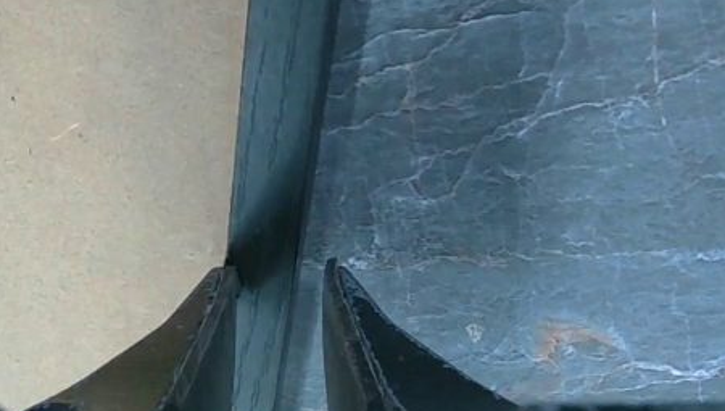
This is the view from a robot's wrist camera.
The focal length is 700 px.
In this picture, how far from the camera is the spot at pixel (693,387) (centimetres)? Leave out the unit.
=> 17.1
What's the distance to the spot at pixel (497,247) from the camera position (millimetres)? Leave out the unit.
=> 158
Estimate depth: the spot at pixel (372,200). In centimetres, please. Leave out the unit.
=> 15.5
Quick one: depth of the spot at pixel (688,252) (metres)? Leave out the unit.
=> 0.155
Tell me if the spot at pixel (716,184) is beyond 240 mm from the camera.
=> No
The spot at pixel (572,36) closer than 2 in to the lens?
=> No
